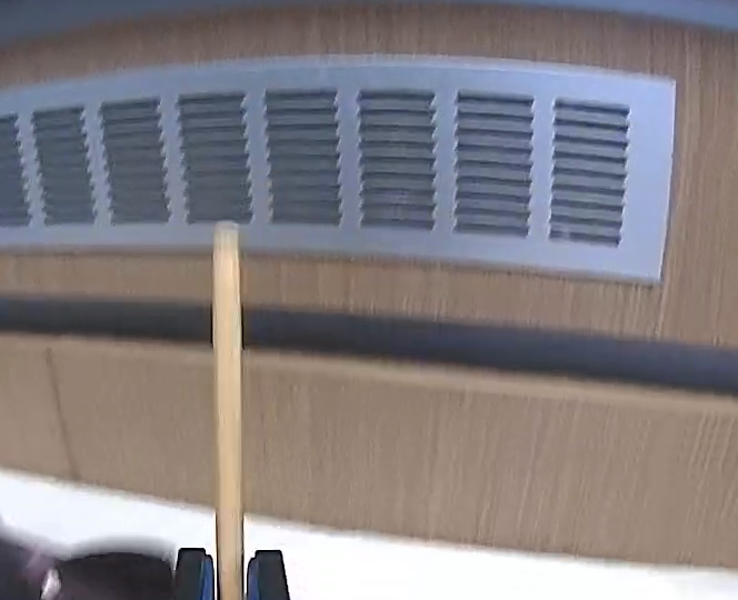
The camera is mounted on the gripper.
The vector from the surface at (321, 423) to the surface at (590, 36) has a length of 20 centimetres.
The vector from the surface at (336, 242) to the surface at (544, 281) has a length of 9 centimetres.
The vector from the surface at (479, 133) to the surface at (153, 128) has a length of 13 centimetres.
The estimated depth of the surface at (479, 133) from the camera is 25 centimetres.
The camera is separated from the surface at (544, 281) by 27 centimetres.
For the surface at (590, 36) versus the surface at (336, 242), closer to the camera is the surface at (590, 36).
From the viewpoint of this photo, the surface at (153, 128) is 27 centimetres away.
